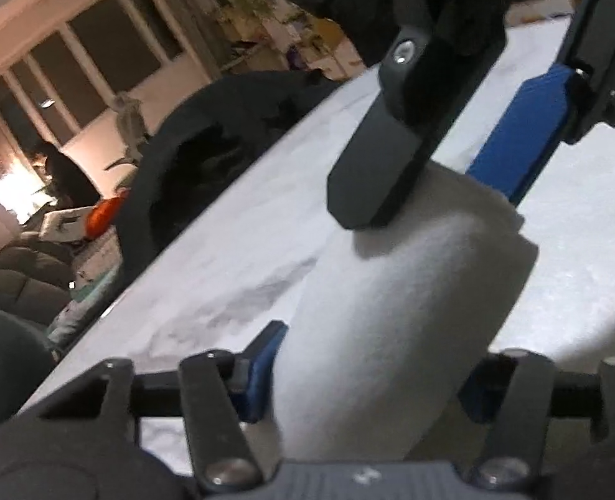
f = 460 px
lens-to-pixel <221, 225> distance (inches) = 17.4
how much farther pixel <230, 58> is than pixel <292, 166> (inches) = 152.0
pixel <589, 36> depth (from camera) (inches) = 3.9
closest to lens, pixel <585, 305> or pixel <520, 442> = pixel <520, 442>
